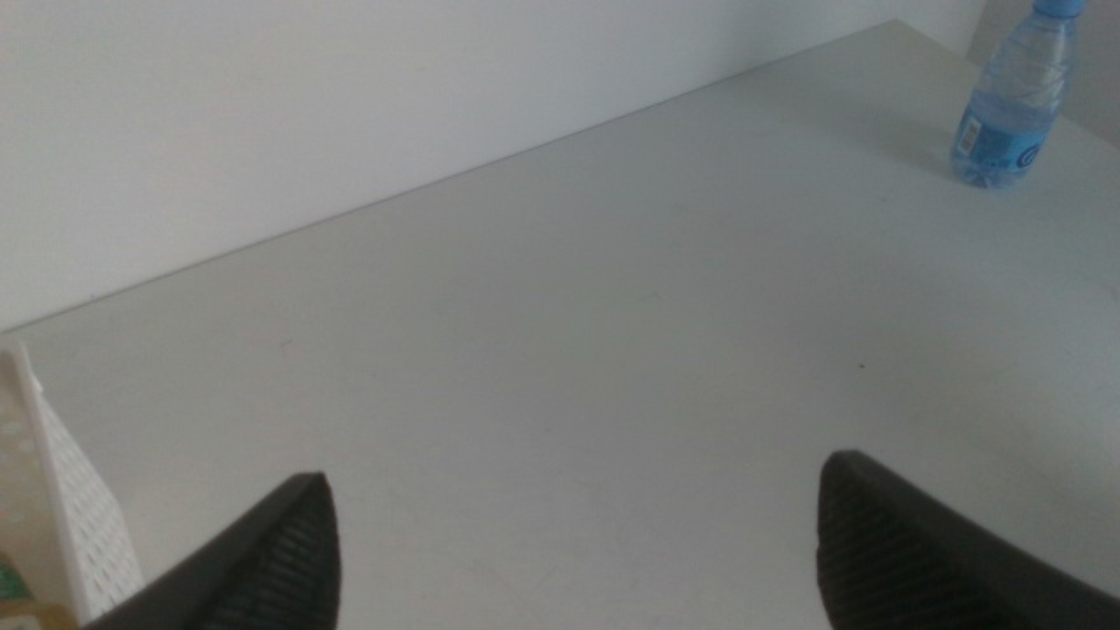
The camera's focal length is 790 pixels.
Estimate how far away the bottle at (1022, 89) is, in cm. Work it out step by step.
Real span ≈ 6.4 cm
Edges: (982, 71), (1060, 107)
Apparent span = √((1060 - 982)² + (107 - 71)²) = 86 px
Distance = focal length × real span / apparent span = 790 × 6.4 / 86 = 58.8 cm
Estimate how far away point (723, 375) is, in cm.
55.1
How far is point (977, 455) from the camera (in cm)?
50.1
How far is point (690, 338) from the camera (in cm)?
57.5
